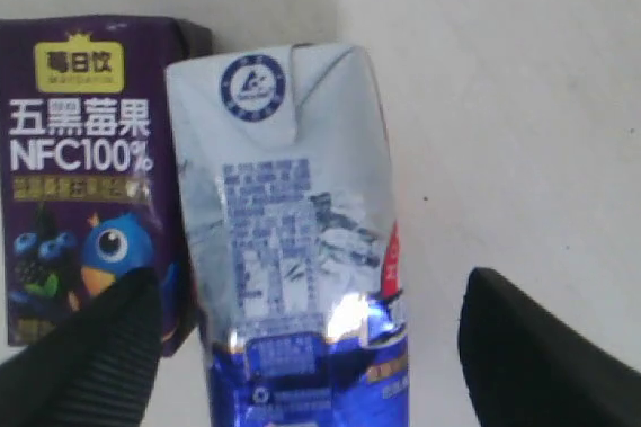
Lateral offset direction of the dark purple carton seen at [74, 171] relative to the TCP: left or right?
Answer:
left
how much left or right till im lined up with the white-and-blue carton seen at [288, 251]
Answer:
left: 5 mm
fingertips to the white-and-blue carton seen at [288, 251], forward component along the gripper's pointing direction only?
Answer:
roughly 6 mm
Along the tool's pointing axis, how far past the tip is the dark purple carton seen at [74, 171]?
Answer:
roughly 31 mm
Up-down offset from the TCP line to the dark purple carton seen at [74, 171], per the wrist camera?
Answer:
up: 19 mm
